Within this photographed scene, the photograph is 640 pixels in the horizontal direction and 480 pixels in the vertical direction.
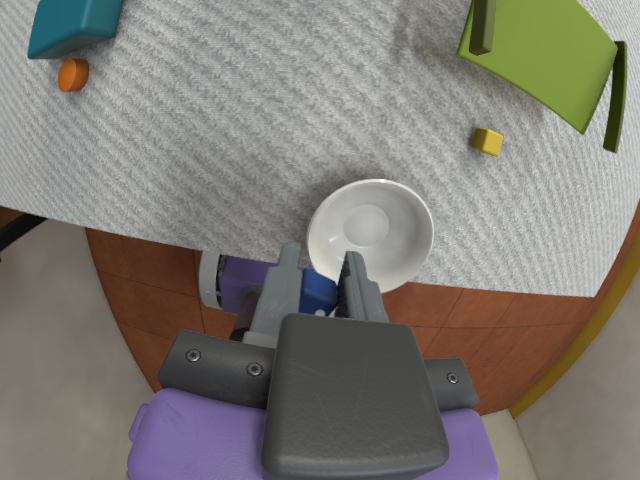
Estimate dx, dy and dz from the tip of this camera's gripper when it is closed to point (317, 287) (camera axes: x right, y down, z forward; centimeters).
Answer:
(-0.1, 1.1, -1.3)

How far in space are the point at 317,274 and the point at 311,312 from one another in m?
0.02

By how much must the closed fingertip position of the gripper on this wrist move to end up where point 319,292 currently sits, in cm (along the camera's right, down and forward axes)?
(0.0, 1.4, -1.6)

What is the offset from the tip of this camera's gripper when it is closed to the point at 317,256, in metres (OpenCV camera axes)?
(-0.002, 0.000, 0.086)

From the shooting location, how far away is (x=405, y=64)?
0.19m

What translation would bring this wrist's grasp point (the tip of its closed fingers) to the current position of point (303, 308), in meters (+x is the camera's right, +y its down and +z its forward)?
(-0.009, 0.023, -0.015)

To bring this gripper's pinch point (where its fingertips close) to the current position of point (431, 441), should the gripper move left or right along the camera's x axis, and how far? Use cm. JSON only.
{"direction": "right", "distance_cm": 1.8}

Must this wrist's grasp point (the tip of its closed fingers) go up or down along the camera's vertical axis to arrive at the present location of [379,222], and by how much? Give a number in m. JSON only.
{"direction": "up", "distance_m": 0.034}

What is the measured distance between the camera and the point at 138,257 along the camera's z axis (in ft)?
4.14

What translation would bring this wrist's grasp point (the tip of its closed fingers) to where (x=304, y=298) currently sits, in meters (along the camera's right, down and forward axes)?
(-0.008, 0.017, -0.018)

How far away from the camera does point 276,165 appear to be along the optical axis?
238 millimetres

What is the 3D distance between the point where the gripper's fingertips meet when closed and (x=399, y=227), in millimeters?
131

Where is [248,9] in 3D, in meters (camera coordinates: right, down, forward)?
(-0.067, -0.217, 0.163)

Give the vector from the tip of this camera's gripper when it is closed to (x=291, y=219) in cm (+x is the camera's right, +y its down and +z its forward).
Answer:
(-3.0, -3.7, 10.7)

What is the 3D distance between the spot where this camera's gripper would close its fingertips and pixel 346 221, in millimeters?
110

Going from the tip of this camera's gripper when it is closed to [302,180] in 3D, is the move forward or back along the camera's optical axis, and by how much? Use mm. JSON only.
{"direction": "forward", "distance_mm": 88}

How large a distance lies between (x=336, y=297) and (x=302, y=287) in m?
0.02

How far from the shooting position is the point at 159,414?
4.1cm

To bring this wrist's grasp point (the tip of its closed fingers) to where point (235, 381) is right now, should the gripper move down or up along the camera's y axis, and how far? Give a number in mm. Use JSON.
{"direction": "down", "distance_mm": 21}

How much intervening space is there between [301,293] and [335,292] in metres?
0.02
